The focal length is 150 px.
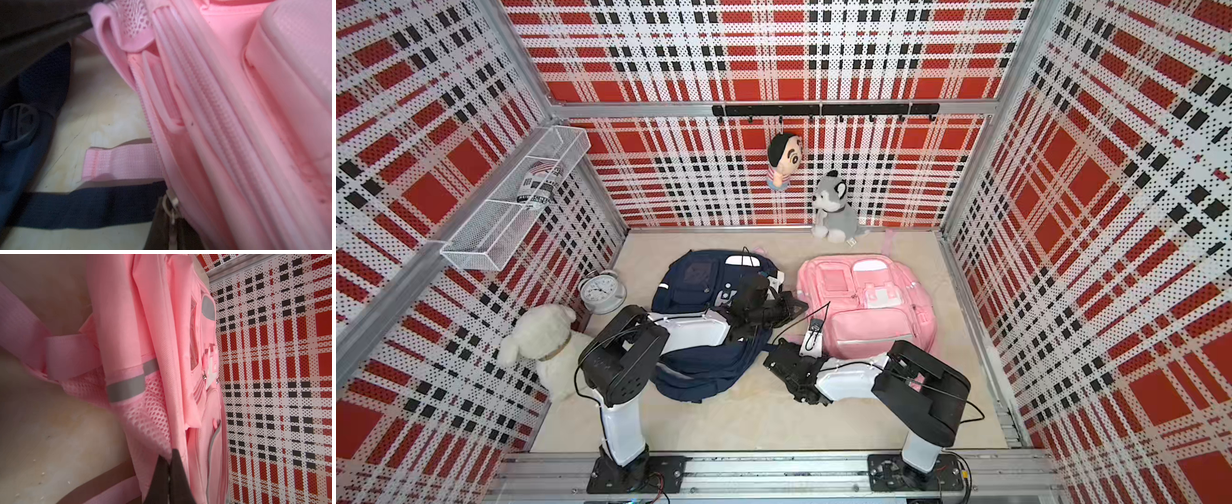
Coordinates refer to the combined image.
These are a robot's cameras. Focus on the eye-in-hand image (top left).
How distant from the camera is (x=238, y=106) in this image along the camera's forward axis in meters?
0.061

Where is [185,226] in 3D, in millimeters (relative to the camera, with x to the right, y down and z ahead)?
(9, 45, 72)

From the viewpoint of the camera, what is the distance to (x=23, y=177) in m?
0.123

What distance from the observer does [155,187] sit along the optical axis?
121 millimetres

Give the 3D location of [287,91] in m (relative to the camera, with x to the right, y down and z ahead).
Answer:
(0.049, -0.013, 0.060)

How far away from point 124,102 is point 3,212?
0.401ft

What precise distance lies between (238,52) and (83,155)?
0.481 ft

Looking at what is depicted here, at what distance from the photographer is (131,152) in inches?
5.39

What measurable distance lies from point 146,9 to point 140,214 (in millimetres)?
126

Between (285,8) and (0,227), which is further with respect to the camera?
(0,227)

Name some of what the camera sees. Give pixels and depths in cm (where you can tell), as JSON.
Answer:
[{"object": "zipper teeth", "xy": [211, 103]}, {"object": "pink strap", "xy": [122, 163], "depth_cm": 13.5}, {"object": "navy strap", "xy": [85, 208], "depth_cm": 11.8}]

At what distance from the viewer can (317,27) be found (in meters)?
0.065

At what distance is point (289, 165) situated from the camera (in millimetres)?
54

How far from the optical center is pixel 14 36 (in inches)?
2.03

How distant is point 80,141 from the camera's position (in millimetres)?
150

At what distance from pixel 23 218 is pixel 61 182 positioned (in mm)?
35

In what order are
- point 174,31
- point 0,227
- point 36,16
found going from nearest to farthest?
point 36,16, point 174,31, point 0,227

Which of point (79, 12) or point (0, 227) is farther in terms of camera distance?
point (0, 227)
